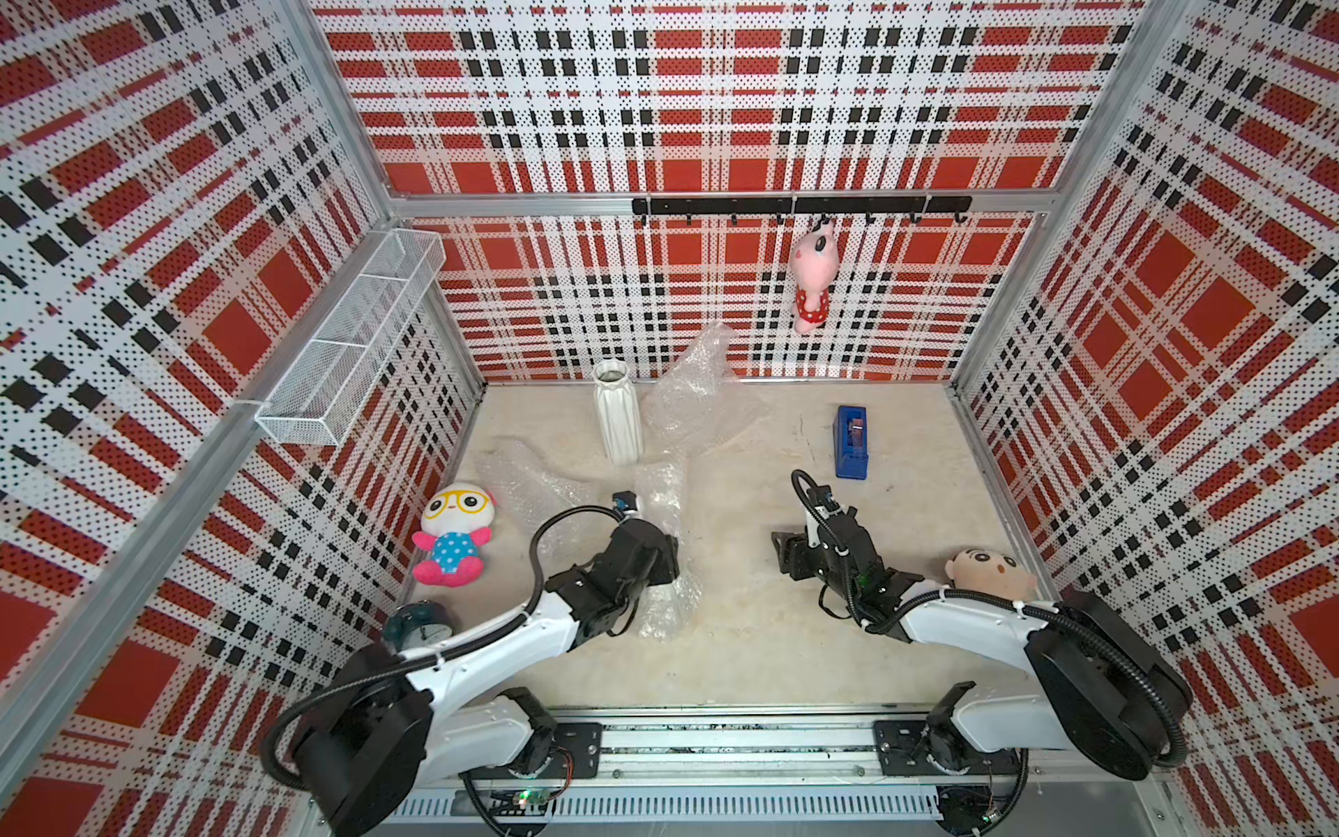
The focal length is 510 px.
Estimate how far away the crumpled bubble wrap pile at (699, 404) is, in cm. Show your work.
Opposite edges: (675, 361), (723, 446)
Real span ≈ 22.9 cm
Span in the image = sqrt((723 - 675)^2 + (446 - 361)^2) = 98 px
Depth = focal length * real span / span in the image = 510 * 22.9 / 98 = 119.2 cm
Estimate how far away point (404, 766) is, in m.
0.418
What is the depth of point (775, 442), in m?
1.128
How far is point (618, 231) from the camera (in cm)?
97.5
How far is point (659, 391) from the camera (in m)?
1.193
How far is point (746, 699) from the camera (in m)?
0.802
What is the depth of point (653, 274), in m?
1.061
